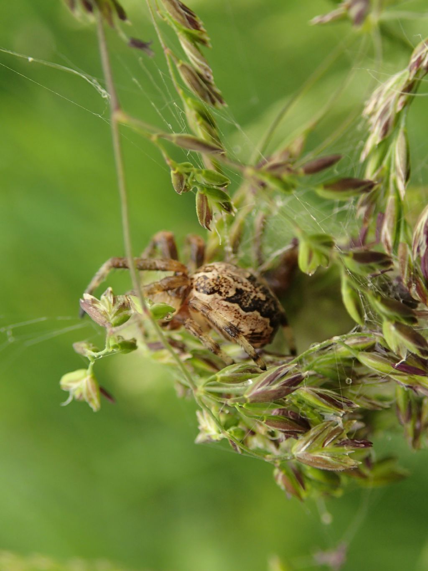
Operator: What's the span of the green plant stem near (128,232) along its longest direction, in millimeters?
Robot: 27 millimetres
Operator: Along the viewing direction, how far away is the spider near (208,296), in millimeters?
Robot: 57 millimetres
